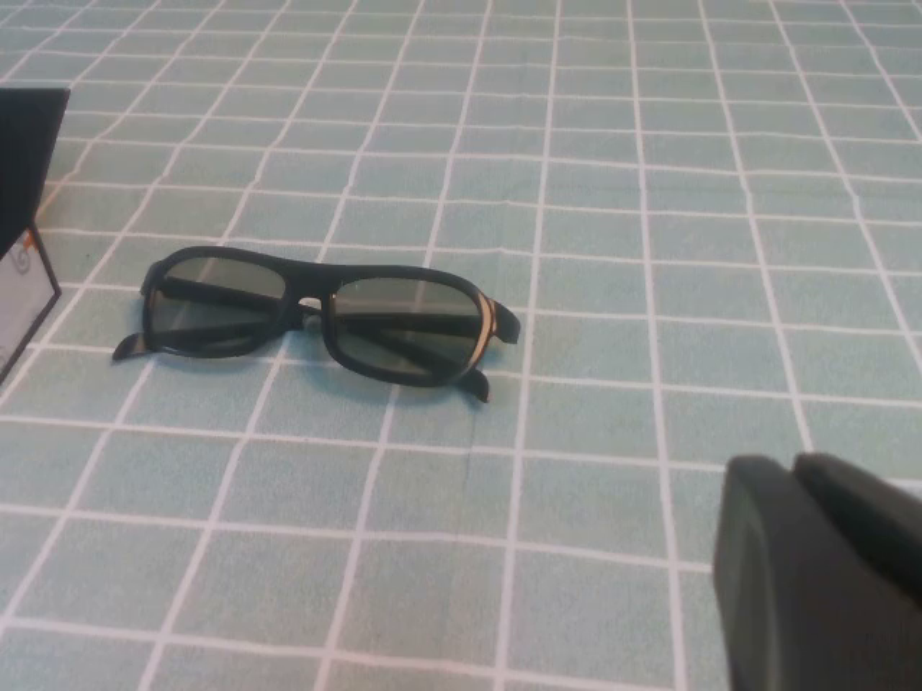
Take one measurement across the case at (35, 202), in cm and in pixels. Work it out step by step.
Actual size ≈ 9.8 cm
Edges: (35, 88), (35, 333)
Size in the image = 333 − 88 = 245 px
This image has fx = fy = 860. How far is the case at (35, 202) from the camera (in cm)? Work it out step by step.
Depth = focal length × actual size ÷ size in the image = 860 × 9.8 ÷ 245 = 34.4 cm
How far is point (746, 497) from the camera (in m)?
0.11
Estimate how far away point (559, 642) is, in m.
0.24
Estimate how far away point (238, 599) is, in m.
0.26
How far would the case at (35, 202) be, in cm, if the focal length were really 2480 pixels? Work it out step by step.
Depth = focal length × actual size ÷ size in the image = 2480 × 9.8 ÷ 245 = 99.2 cm
